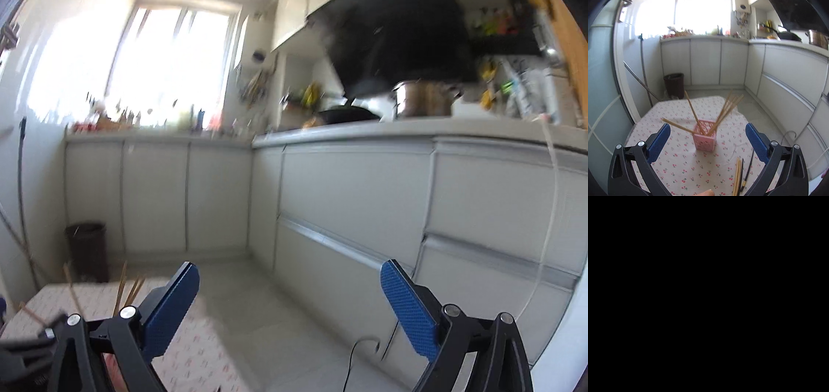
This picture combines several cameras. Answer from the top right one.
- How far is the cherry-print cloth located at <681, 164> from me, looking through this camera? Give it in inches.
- From the viewpoint of this photo, the cherry-print cloth located at <681, 164> is 10.1 in away.
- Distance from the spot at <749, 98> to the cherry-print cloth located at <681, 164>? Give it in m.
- The actual distance between the cherry-print cloth located at <681, 164> and the spot at <749, 98> is close to 1.170 m.
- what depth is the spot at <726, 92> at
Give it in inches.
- From where the picture was taken, the spot at <726, 92> is about 52.8 in away.
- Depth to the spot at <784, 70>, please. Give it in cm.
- The spot at <784, 70> is at a depth of 56.7 cm.
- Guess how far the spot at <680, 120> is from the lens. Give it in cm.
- The spot at <680, 120> appears at a camera distance of 45.0 cm.
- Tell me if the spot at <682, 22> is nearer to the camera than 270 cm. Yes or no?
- yes
